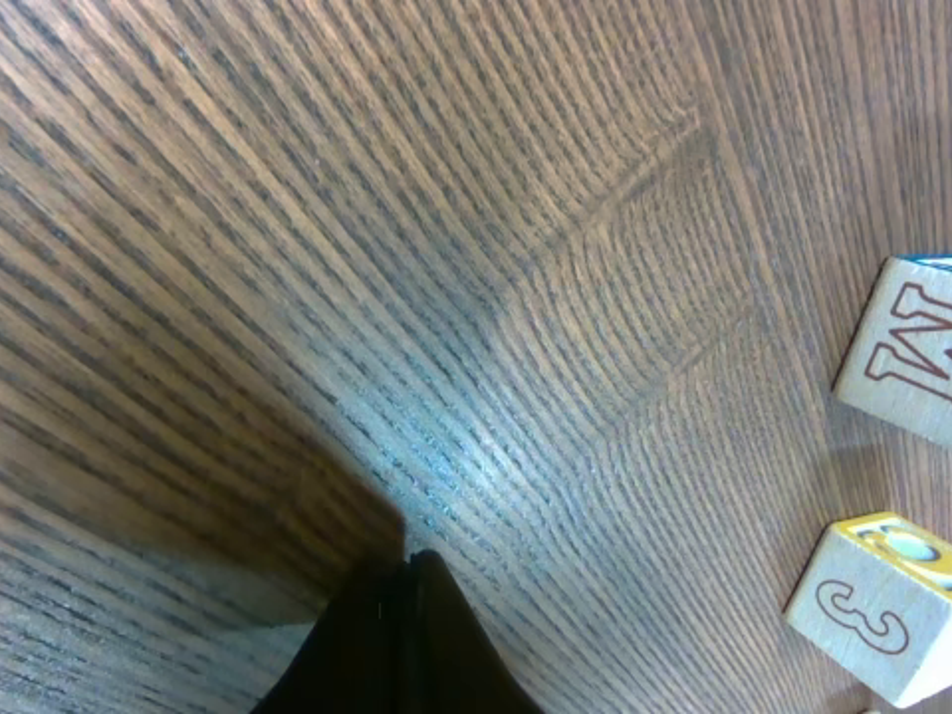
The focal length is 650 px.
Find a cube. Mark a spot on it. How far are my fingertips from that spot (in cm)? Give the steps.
Where the fingertips would meet: at (393, 586), depth ≈ 9.5 cm
Cube: at (901, 601), depth ≈ 14.4 cm
Forward = object depth - fingertip depth = 14.4 - 9.5 = 4.9 cm
Right of the fingertips ≈ 11.4 cm
Down from the fingertips ≈ 2.1 cm
Straight-line distance = sqrt(forward^2 + right^2 + down^2) = sqrt(4.9^2 + 11.4^2 + 2.1^2) = 12.6 cm
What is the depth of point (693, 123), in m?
0.09
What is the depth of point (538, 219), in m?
0.08
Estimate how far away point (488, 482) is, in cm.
10.0
